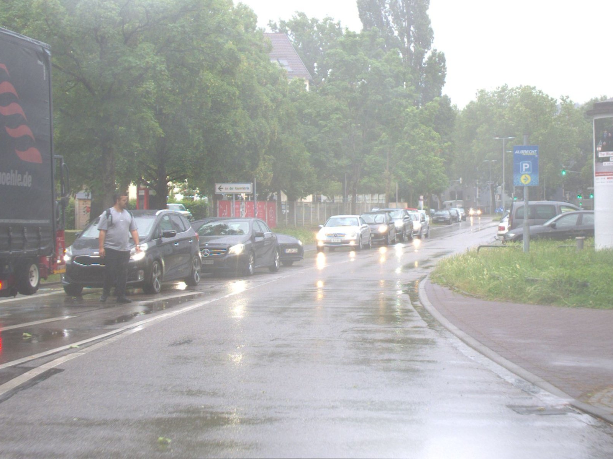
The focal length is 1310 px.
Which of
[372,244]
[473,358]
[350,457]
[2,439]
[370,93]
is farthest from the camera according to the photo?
[370,93]

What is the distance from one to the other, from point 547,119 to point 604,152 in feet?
1.58

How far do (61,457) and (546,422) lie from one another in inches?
151

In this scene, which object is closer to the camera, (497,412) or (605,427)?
(605,427)

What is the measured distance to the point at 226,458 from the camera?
25.9 feet

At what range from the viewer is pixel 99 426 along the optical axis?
902cm

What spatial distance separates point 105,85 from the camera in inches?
1460

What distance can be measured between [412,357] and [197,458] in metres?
6.38

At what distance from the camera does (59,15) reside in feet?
101

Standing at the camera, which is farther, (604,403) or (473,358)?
(473,358)

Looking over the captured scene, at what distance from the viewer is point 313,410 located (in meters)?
10.1

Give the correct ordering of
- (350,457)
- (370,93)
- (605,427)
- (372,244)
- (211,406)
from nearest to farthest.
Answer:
(350,457) < (605,427) < (211,406) < (372,244) < (370,93)

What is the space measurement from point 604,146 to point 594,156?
12 centimetres

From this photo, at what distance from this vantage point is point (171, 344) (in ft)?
47.8

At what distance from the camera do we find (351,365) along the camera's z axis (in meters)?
13.0

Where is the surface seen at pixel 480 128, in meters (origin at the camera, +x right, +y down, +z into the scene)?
(1.30, -0.75, 9.84)

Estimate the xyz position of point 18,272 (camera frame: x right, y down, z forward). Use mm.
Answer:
(-4338, 649, 19698)

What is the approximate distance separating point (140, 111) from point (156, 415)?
84.1 feet

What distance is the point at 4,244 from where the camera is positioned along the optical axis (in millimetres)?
17603

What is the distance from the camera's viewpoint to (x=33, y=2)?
32.4 m

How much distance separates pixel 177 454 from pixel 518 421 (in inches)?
116

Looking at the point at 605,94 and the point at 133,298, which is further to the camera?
the point at 133,298

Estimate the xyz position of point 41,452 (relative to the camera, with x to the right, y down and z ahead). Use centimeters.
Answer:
(-162, 136, 801)
